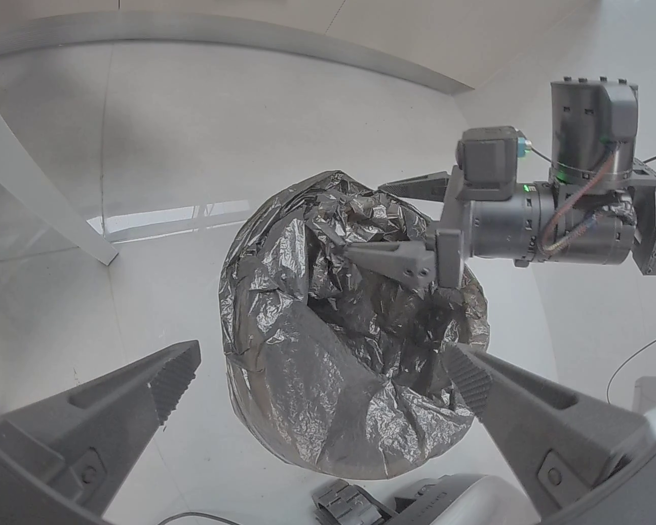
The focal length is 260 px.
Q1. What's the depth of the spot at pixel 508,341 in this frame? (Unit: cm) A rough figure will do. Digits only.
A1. 74

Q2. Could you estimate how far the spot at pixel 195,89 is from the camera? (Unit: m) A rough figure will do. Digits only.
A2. 0.42

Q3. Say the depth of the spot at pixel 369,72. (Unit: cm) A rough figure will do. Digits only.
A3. 72

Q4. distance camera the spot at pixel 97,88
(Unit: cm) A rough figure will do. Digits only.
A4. 31

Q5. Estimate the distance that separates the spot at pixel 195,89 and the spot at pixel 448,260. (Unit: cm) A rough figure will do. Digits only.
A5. 55

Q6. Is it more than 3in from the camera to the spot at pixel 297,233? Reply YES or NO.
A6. YES

